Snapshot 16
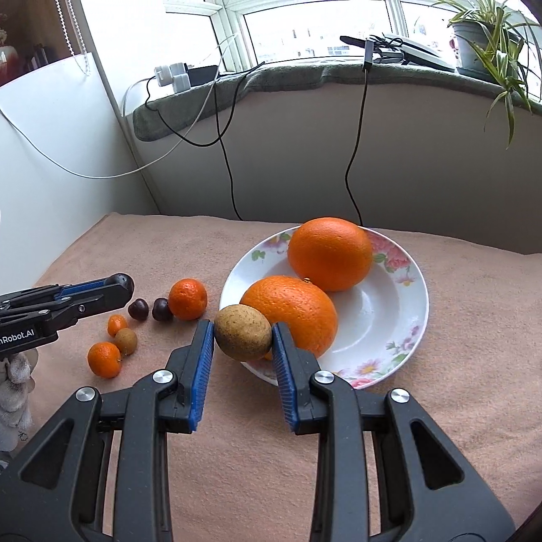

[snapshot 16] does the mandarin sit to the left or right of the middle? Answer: Left
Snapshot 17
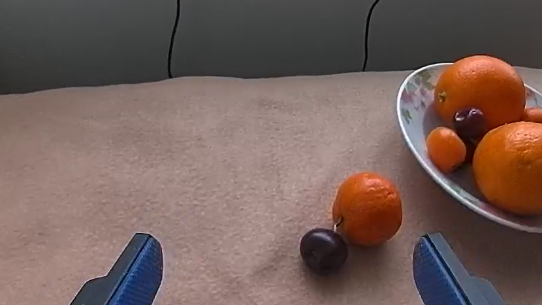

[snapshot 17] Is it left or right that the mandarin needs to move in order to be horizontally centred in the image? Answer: Left
